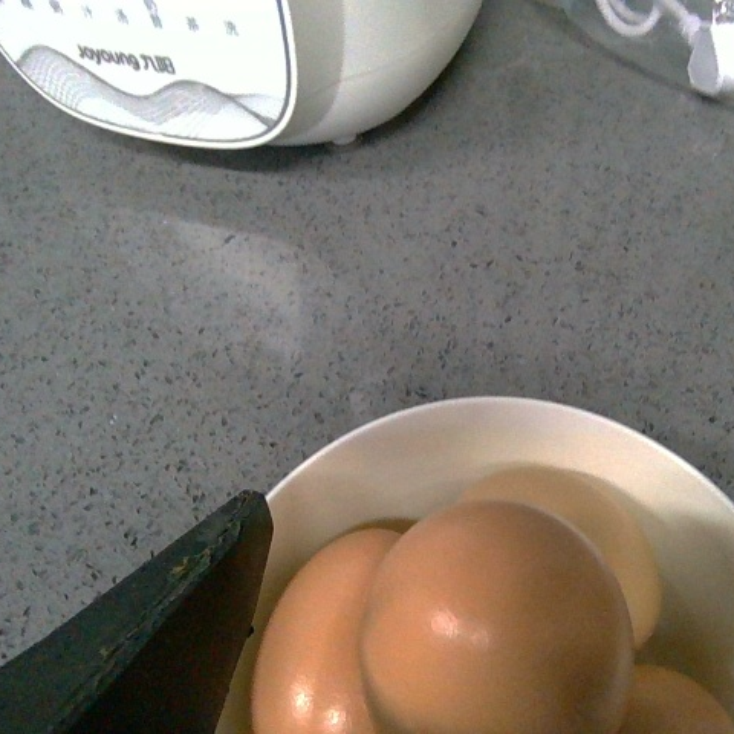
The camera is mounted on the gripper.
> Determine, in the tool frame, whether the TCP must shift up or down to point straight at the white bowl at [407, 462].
down
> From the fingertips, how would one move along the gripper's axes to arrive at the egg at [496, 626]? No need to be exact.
0 centimeters to the left, then 0 centimeters down, then 2 centimeters back
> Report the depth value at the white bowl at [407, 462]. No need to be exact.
about 14 centimeters
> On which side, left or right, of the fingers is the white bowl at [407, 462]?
left
